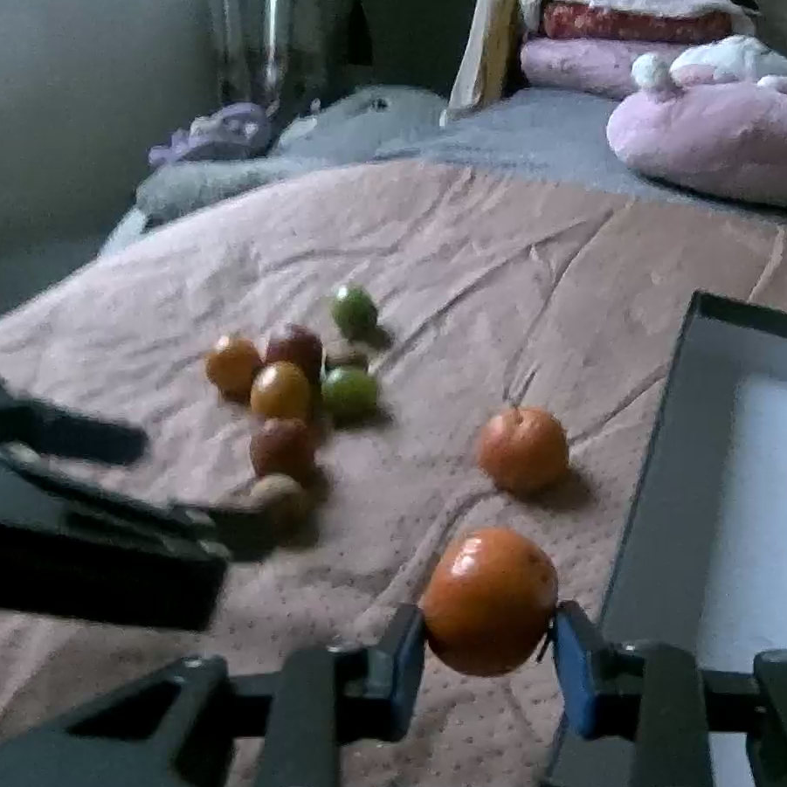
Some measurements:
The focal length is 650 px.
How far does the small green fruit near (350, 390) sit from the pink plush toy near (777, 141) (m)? The distance is about 0.557 meters.
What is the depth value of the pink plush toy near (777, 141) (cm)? Maybe 58.9 centimeters.
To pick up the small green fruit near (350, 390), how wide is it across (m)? Looks like 0.030 meters.
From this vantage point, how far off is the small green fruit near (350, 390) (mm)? Estimated at 330 millimeters.
